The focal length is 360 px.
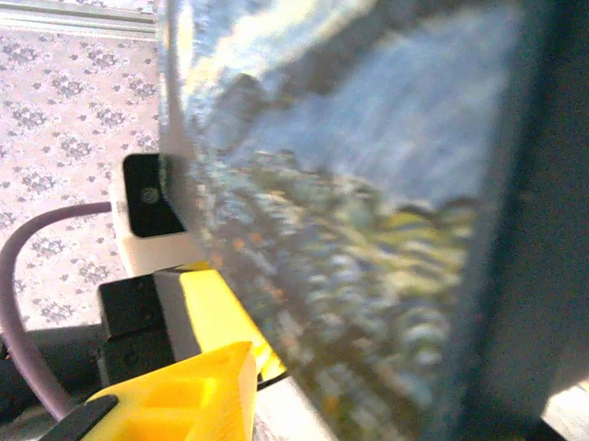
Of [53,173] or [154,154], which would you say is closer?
[154,154]

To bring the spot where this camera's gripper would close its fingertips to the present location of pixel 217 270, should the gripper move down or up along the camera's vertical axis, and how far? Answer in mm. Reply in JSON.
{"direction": "up", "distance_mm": 22}

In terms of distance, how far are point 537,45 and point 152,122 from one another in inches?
30.74

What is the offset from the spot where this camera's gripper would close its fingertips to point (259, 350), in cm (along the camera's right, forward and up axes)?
(-1.4, 3.2, -1.0)

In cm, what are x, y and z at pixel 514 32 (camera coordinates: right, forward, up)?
(1.7, 2.7, 1.4)

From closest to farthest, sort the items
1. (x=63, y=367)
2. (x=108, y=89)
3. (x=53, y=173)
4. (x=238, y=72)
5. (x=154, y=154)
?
(x=238, y=72) → (x=154, y=154) → (x=63, y=367) → (x=53, y=173) → (x=108, y=89)

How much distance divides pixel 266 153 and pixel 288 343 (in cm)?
3.3

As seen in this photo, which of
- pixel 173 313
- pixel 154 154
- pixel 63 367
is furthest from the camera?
pixel 63 367

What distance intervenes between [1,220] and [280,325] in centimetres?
73.1

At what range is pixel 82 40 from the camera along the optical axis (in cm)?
67.6

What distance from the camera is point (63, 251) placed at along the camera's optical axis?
0.636 m

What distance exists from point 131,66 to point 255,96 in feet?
2.549

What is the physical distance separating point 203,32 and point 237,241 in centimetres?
5.2

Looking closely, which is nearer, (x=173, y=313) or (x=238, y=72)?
(x=238, y=72)

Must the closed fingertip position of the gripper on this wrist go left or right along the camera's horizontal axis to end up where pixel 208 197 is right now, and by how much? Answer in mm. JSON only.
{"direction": "left", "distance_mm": 24}

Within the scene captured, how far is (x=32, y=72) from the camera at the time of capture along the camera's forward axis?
637 millimetres

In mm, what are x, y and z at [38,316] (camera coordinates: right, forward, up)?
(-444, 613, -165)

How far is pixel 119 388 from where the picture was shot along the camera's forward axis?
68 mm

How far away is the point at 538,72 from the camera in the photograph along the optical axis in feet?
0.091

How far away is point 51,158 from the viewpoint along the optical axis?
2.102 ft

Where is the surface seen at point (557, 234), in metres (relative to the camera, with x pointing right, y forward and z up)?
(0.024, 0.033, -0.001)

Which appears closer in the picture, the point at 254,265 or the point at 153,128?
the point at 254,265

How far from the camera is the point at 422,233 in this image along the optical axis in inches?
1.42

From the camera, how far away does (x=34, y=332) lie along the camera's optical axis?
20.5 cm

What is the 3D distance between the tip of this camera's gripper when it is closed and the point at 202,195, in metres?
0.051

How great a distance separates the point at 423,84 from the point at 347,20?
0.048ft

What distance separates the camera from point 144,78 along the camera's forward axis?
72.1cm
